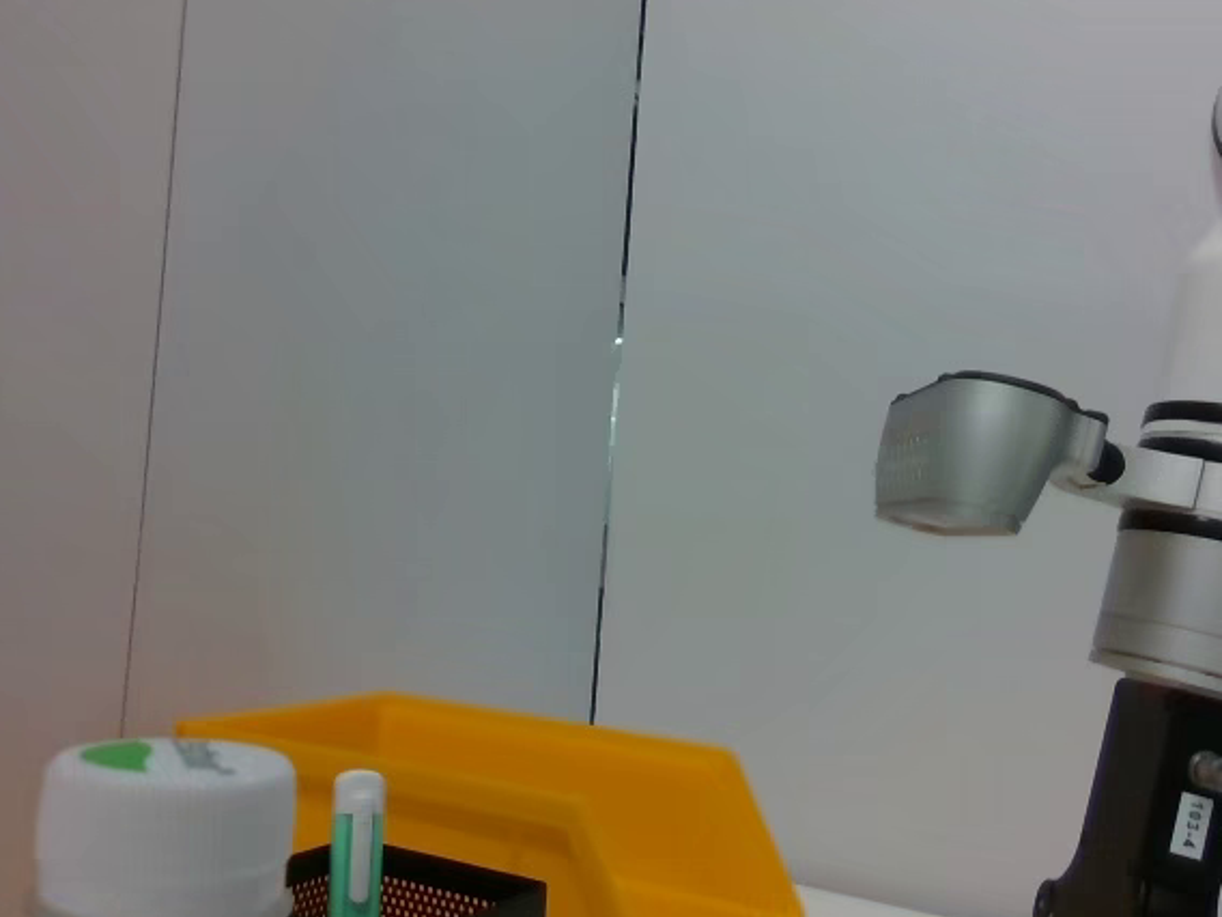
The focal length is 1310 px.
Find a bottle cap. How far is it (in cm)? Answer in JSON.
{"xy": [162, 801], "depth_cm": 15.3}
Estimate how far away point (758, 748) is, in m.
0.836
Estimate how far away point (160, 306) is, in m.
0.575
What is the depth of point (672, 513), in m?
0.876
